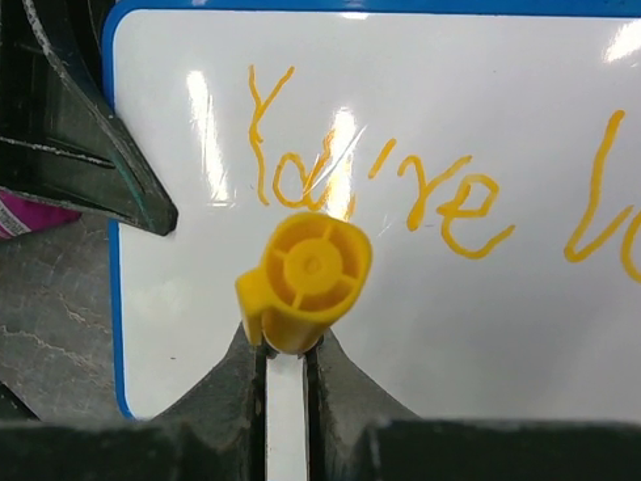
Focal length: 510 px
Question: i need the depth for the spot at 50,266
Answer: 35.5 cm.

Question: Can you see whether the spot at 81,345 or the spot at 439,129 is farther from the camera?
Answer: The spot at 81,345.

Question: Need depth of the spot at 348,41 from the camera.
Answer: 17.6 cm.

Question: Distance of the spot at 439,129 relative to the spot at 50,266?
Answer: 30.2 cm.

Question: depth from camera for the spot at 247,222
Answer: 20.8 cm.

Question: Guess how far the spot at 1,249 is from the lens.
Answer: 37.5 cm.

